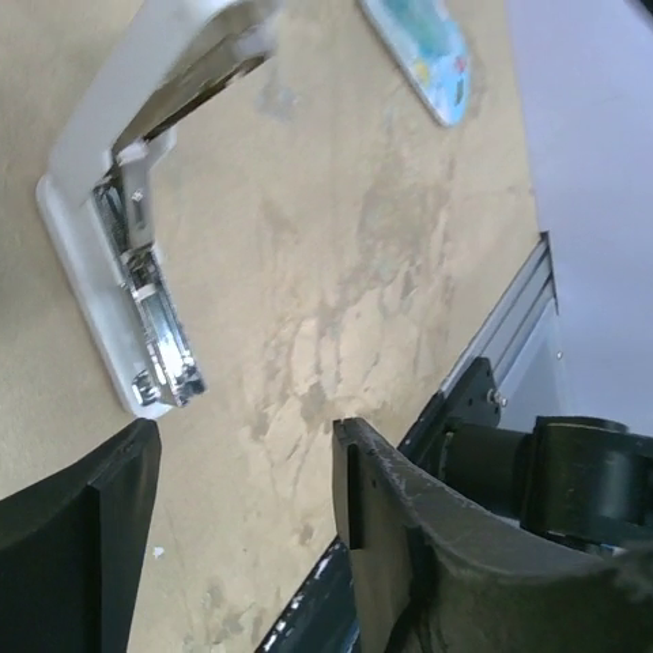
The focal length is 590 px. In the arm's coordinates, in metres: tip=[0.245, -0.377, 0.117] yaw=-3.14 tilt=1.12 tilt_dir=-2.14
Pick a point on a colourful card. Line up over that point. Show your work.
Colourful card: at (419, 41)
Where the gripper would land: (53, 402)
Error right in the picture ~ 0.251 m
Error up in the picture ~ 0.234 m
Picture right, in the arm's axes = (cos(yaw), sin(yaw)) = (cos(-3.14), sin(-3.14)) = (-1.000, -0.002)
Picture up, in the arm's axes = (-sin(yaw), cos(yaw)) = (0.002, -1.000)
Move = error right * picture right + error up * picture up = 0.251 * (-1.000, -0.002) + 0.234 * (0.002, -1.000) = (-0.251, -0.235) m
Goal = tip + move = (0.245, -0.377) + (-0.251, -0.235) = (-0.006, -0.612) m
Length of the move = sqrt((-0.251)**2 + (-0.235)**2) = 0.344 m
Lined up before the move (within 0.02 m)? 0.344 >= 0.02, so no
